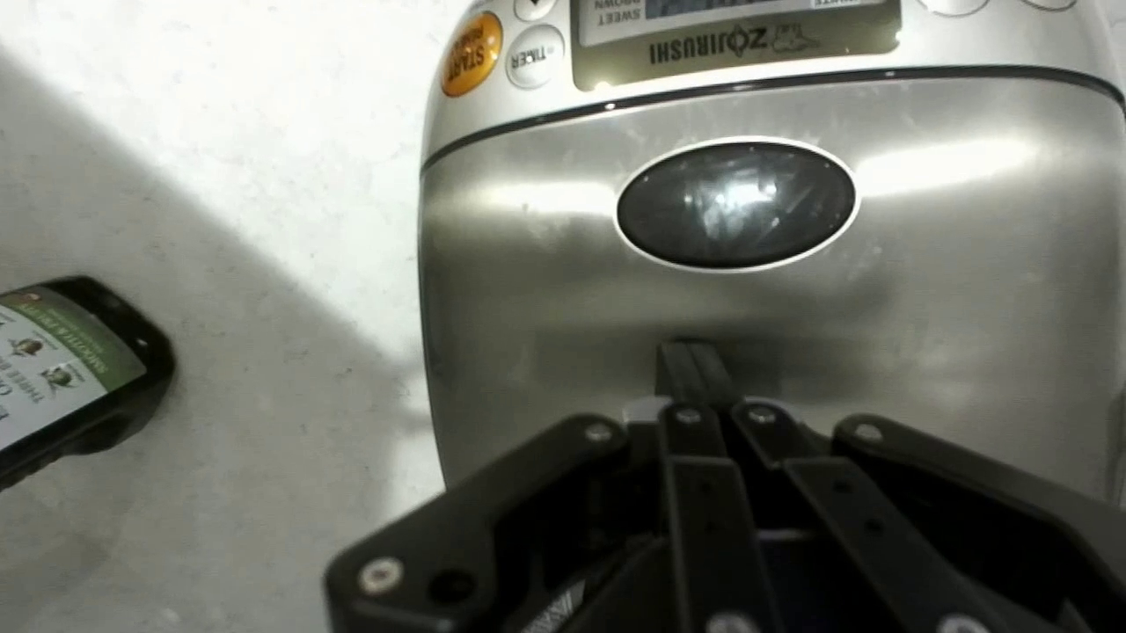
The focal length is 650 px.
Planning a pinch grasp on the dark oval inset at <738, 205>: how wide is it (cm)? Roughly 3.2 centimeters.
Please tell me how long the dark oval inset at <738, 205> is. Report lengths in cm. I'd guess 6.0 centimeters.
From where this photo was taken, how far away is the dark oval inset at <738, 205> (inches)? 6.5 inches, roughly.
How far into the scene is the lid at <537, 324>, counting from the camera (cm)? I'd estimate 18.9 centimeters.
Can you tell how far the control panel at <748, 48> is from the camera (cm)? Roughly 16.6 centimeters.
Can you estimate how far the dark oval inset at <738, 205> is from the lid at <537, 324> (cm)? Approximately 6.6 centimeters.
